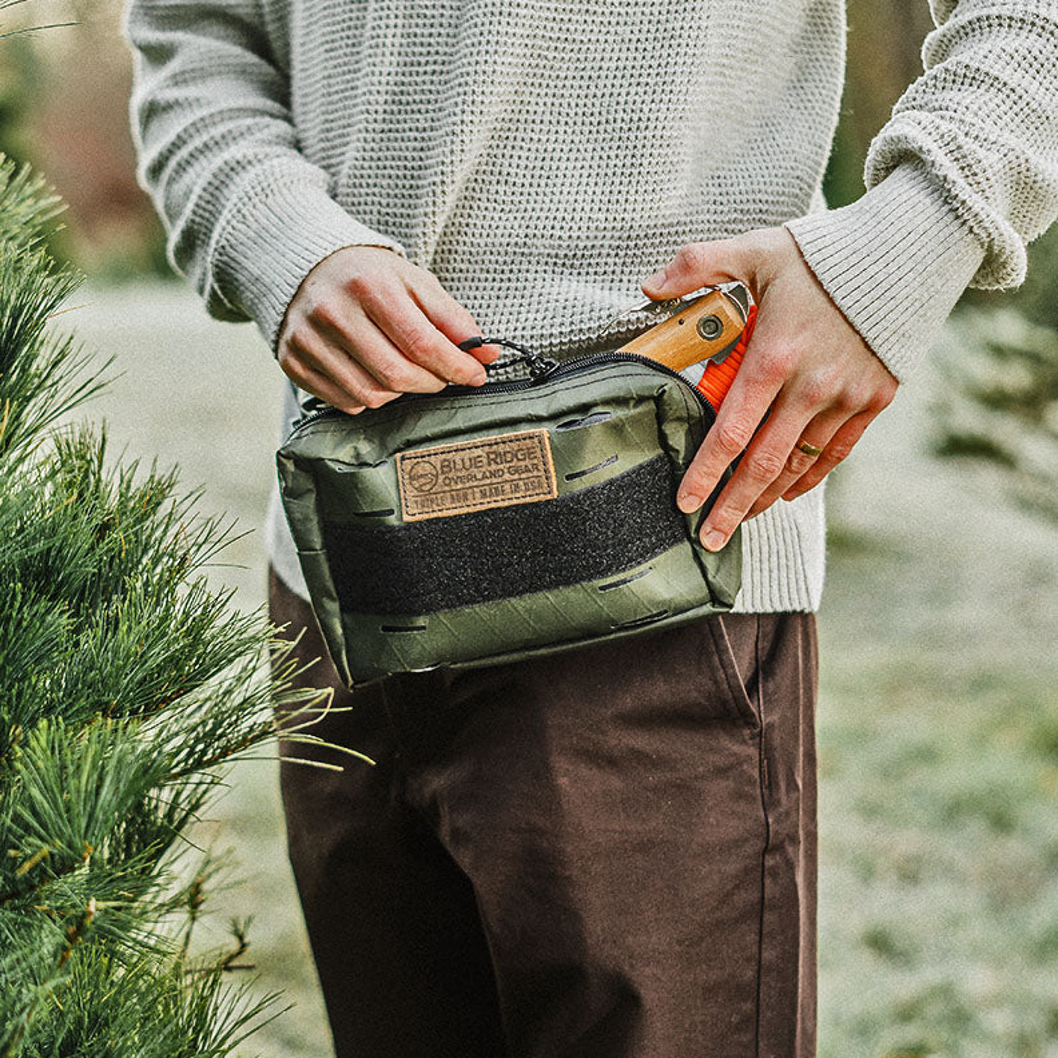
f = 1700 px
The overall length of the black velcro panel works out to 18.9 centimetres.
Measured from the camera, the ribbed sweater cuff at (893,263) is 89.1 centimetres away.
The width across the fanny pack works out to 23.1 centimetres.
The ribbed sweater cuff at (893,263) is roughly 9.8 centimetres across.
